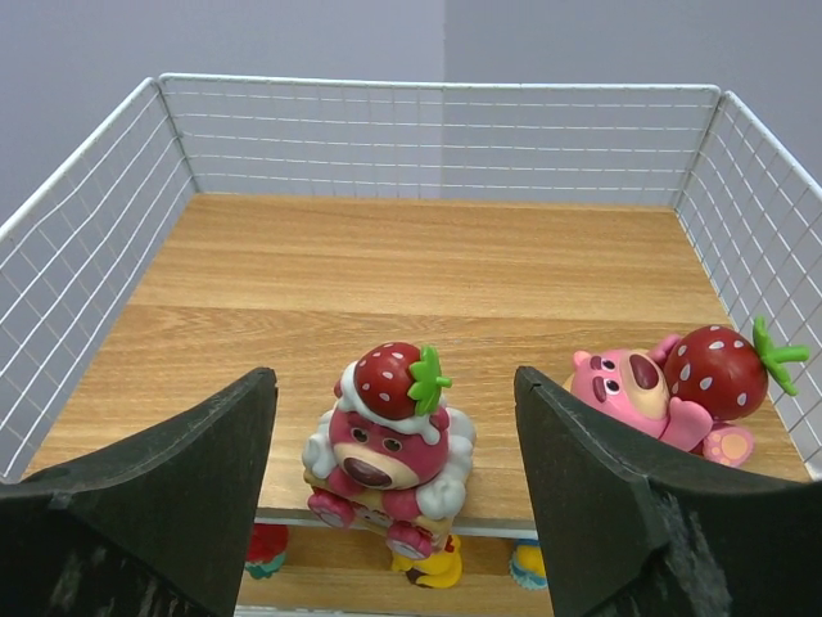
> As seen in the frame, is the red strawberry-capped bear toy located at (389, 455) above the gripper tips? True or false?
False.
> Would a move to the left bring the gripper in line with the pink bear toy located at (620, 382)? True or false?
False.
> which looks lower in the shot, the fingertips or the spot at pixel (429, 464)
The spot at pixel (429, 464).
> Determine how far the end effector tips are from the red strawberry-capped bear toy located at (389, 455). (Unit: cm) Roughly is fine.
2 centimetres.
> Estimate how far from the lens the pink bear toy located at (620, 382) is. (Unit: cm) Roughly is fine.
17 centimetres.
